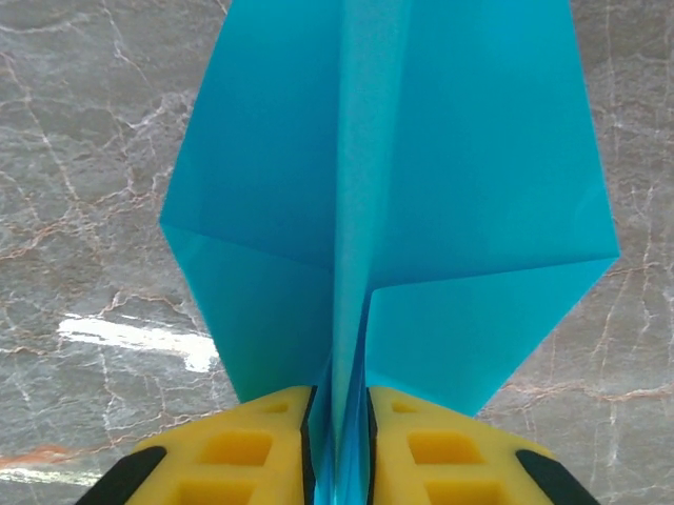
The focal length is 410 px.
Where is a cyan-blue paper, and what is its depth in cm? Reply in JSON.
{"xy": [387, 213], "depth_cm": 10.0}
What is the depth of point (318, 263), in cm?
10.1
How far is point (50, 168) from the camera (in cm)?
9.0
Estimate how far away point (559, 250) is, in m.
0.11
